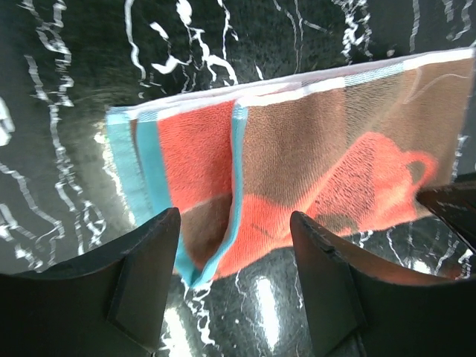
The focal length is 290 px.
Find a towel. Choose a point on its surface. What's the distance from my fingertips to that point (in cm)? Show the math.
Where the fingertips would meet: pixel (235, 218), depth ≈ 14.9 cm
Towel: pixel (339, 145), depth ≈ 19.1 cm
Forward = object depth - fingertip depth = 19.1 - 14.9 = 4.2 cm
Right of the fingertips ≈ 6.8 cm
Down from the fingertips ≈ -4.3 cm
Straight-line distance = √(forward² + right² + down²) = √(4.2² + 6.8² + (-4.3)²) = 9.1 cm
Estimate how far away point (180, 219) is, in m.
0.152
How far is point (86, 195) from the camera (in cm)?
20.0
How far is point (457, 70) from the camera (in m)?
0.198
